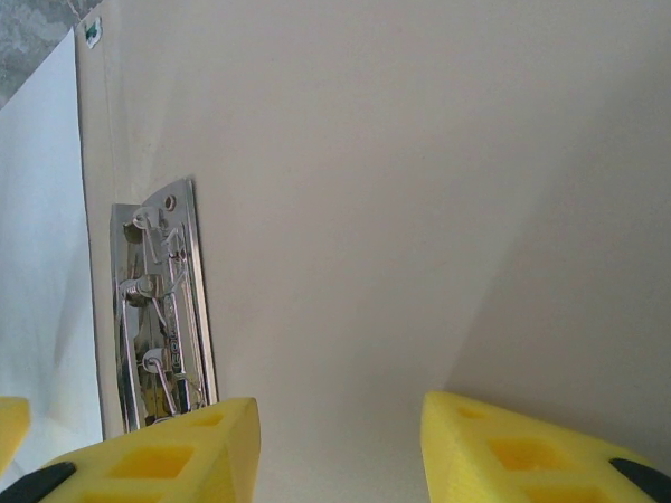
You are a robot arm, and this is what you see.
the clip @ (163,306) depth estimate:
149 mm.
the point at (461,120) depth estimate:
94 mm.
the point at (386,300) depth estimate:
102 mm.
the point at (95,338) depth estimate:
177 mm.
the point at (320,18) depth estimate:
120 mm.
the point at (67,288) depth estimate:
195 mm.
